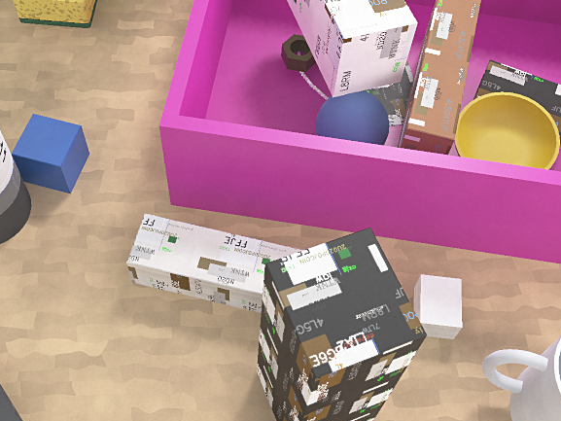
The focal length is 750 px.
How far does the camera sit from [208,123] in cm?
57.3

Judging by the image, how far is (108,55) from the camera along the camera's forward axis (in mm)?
755

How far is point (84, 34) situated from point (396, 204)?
0.375 m

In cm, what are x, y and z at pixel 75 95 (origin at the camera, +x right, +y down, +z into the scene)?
(-19.9, -11.1, 72.8)

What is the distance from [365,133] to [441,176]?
0.331 ft

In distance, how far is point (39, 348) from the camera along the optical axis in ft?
1.976

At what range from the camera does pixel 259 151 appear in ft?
1.902

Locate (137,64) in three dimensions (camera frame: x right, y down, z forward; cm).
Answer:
(-14.3, -14.6, 75.2)

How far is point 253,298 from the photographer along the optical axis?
60.3 cm

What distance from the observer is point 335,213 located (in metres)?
0.645

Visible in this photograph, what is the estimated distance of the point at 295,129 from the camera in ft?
2.356

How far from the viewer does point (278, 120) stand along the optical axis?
723mm

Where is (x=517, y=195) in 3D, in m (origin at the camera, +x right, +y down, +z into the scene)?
(0.184, -0.011, 0.582)

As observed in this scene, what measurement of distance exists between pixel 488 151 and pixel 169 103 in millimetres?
296

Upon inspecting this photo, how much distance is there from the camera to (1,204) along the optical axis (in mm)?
608
